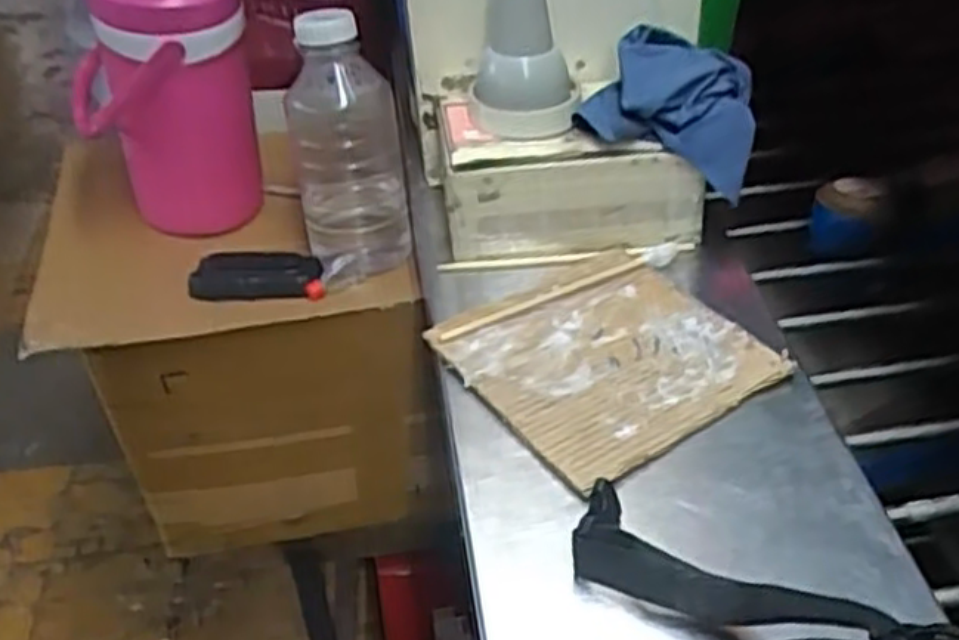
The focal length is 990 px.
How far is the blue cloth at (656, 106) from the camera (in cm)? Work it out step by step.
Edges: (579, 104), (743, 183)
Physical size ~ 13.4 cm
Apparent size = sqrt((743 - 579)**2 + (183 - 104)**2) = 182 px
Distance = focal length * physical size / apparent size = 990 * 13.4 / 182 = 72.9 cm
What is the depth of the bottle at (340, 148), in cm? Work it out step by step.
Edges: (325, 8), (363, 278)
Physical size ~ 23.0 cm
Apparent size = sqrt((363 - 325)**2 + (278 - 8)**2) = 273 px
Distance = focal length * physical size / apparent size = 990 * 23.0 / 273 = 83.4 cm
